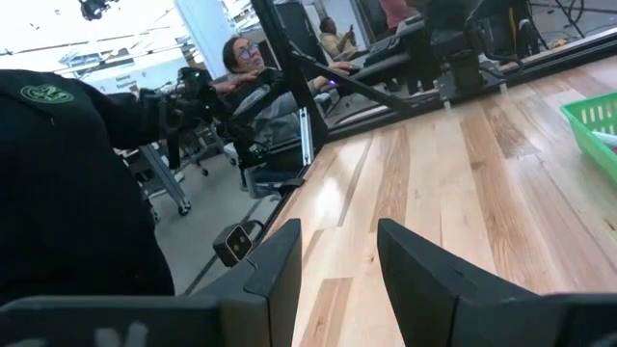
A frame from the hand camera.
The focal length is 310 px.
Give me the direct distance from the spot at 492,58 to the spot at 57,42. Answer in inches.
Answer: roughly 183.4 inches
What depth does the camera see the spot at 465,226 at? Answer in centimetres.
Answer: roughly 33.8 centimetres
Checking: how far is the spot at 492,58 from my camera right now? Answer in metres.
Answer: roughly 0.649 metres
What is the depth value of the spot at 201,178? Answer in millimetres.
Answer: roughly 4647 millimetres
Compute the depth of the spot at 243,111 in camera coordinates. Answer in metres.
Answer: roughly 0.892 metres
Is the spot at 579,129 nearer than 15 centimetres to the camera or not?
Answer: no
